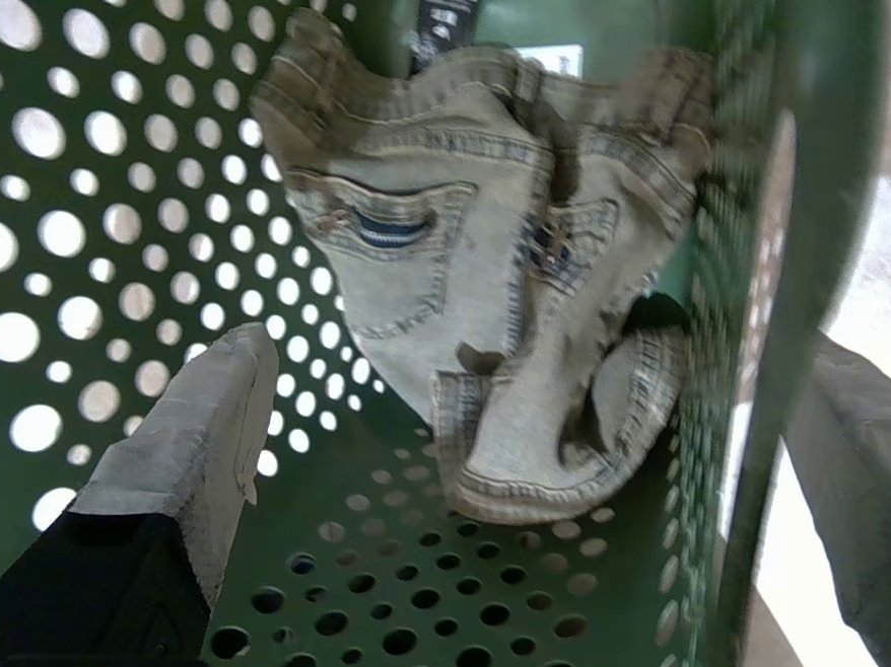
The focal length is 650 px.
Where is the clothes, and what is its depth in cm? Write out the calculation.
Location: (504, 303)
Edges: (444, 489), (488, 46)
Size in the image = sqrt((488 - 444)**2 + (489 - 46)**2) = 445 px
Actual size ~ 26.6 cm
Depth = focal length * actual size / size in the image = 650 * 26.6 / 445 = 38.9 cm
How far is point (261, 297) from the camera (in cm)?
38.0
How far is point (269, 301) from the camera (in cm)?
38.5
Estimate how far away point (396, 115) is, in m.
0.39
